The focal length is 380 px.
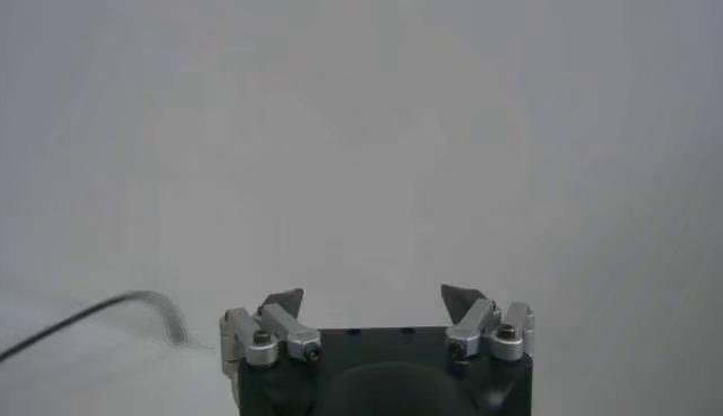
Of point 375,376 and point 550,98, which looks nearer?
point 375,376

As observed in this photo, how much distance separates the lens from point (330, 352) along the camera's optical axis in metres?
0.145

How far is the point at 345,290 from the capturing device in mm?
433

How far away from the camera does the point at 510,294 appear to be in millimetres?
400

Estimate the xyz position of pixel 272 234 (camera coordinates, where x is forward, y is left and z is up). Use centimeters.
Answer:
(43.8, 10.4, -3.1)

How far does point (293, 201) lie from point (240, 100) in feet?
0.409

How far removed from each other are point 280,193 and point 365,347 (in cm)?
30.3

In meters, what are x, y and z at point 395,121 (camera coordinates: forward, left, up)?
(0.388, -0.035, 0.089)

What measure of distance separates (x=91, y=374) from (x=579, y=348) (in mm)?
540

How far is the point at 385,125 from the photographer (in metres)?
0.390

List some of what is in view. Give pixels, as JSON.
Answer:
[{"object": "cable", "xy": [93, 309]}]

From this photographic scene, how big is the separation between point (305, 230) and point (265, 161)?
0.089m

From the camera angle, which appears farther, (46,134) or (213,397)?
(46,134)

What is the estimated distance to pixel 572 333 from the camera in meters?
0.396

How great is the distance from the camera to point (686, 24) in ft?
1.068

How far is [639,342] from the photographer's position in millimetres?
385

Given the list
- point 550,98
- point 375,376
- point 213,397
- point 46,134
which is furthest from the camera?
point 46,134

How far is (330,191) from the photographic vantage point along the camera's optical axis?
0.415 metres
